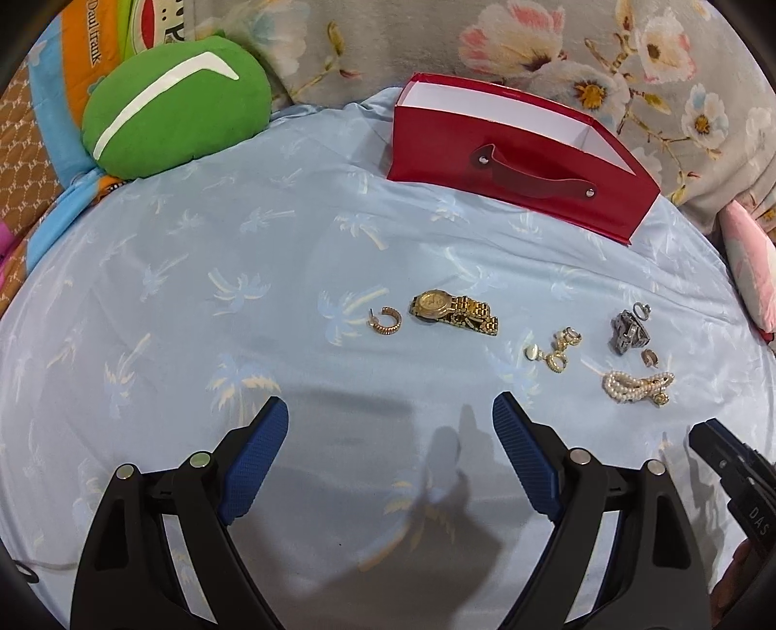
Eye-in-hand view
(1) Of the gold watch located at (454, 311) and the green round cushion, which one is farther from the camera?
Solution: the green round cushion
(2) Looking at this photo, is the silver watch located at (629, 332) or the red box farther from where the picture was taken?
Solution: the red box
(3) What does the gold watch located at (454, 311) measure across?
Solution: 0.7 inches
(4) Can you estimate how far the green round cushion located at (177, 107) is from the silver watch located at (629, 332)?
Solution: 24.1 inches
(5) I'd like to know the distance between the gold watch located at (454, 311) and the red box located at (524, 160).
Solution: 7.9 inches
